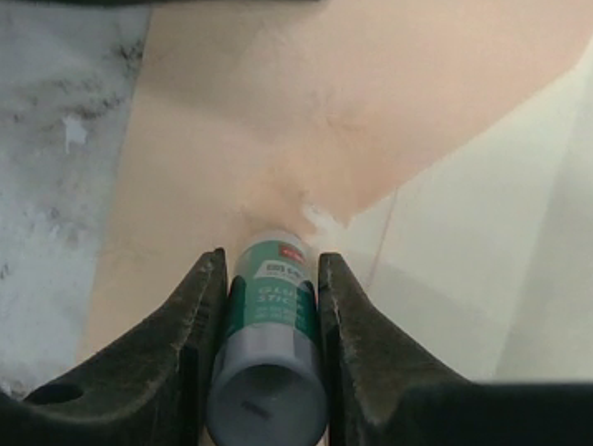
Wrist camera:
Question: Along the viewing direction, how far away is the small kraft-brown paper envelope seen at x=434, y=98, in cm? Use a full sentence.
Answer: The camera is separated from the small kraft-brown paper envelope seen at x=434, y=98 by 16.6 cm.

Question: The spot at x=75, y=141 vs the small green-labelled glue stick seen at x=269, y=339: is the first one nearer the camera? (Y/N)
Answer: N.

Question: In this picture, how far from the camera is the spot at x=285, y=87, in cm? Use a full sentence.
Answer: The spot at x=285, y=87 appears at a camera distance of 16.7 cm.

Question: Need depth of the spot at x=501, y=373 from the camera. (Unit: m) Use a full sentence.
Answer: Relative to the camera, the spot at x=501, y=373 sits at a depth of 0.180 m.

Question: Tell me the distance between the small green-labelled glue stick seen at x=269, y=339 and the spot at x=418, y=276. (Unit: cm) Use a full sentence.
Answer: From the small green-labelled glue stick seen at x=269, y=339 to the spot at x=418, y=276 it is 7.8 cm.

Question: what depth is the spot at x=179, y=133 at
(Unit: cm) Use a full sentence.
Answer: Relative to the camera, the spot at x=179, y=133 sits at a depth of 17.0 cm.

